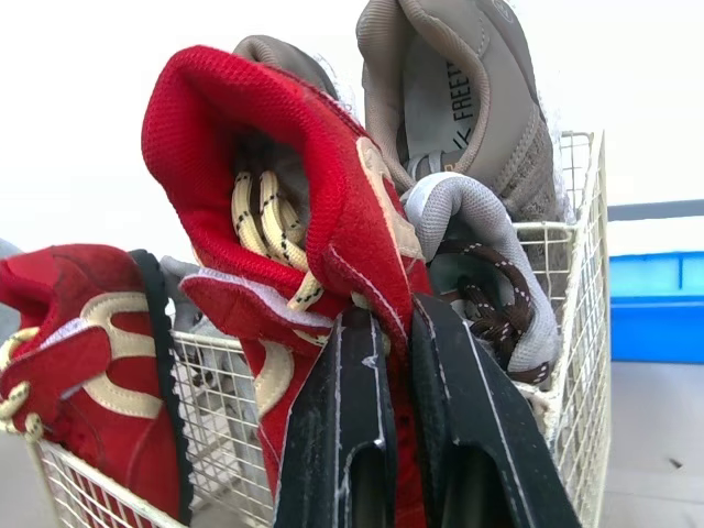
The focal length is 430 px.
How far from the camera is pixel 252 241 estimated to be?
0.348ft

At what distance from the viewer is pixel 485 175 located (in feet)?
0.613

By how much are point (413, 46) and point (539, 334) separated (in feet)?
0.471

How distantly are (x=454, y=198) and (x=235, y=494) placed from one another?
0.254 m

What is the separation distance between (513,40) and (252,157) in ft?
0.503

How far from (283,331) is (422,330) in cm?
3.9

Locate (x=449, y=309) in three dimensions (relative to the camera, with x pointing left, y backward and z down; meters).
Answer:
(-0.019, -0.085, 0.009)

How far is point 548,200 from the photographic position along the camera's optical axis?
0.194 meters

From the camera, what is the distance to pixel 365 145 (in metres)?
0.101

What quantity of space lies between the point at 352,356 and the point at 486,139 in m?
0.144

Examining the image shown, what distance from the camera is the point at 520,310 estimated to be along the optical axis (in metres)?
0.145

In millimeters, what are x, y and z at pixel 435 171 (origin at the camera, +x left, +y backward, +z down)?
(-40, -209, -47)

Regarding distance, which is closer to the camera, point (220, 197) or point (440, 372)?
point (440, 372)

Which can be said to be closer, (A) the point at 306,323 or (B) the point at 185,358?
(A) the point at 306,323

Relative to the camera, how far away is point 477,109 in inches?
8.40

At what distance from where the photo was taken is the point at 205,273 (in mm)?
111

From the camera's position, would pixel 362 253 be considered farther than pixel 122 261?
No

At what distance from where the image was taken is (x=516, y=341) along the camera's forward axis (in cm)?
14.5

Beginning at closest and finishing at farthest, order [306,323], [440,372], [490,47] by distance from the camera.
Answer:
1. [440,372]
2. [306,323]
3. [490,47]

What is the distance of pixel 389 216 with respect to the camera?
93mm

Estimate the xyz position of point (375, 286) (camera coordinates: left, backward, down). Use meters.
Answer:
(-0.004, -0.083, 0.004)

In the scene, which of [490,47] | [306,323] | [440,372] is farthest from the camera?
[490,47]

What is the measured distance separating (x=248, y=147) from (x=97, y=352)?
0.146m
